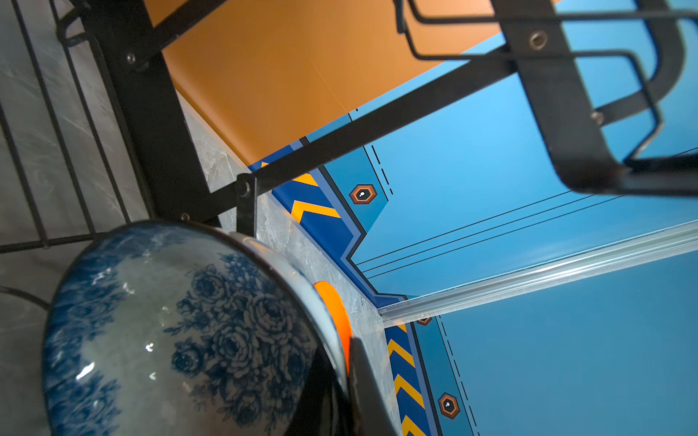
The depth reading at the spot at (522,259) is 60.7 cm.
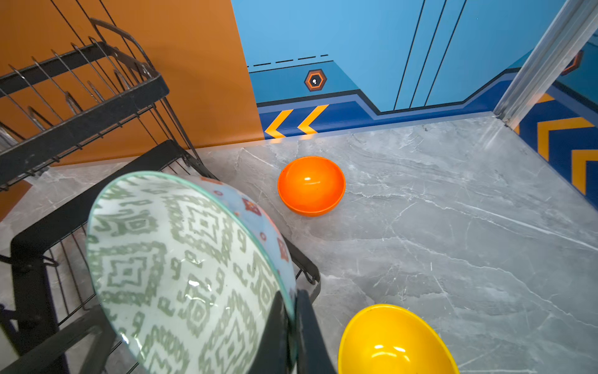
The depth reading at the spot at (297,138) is 51.3 cm.
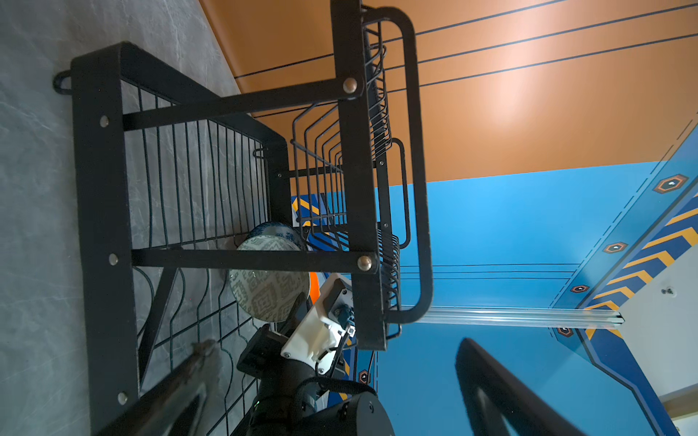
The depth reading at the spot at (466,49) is 38.1 cm.
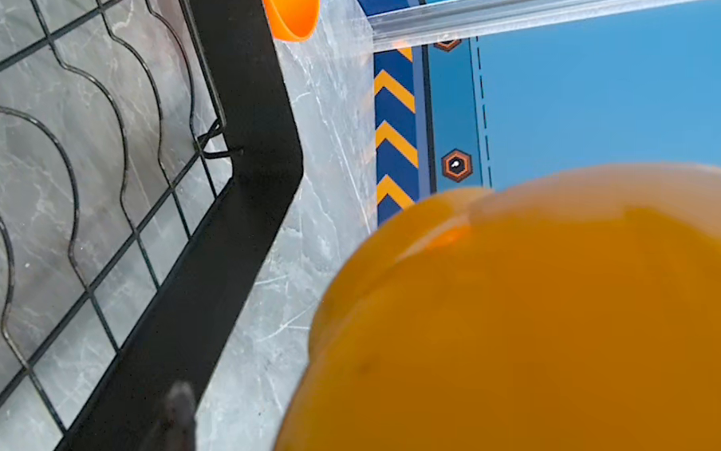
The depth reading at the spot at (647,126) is 76.1 cm.
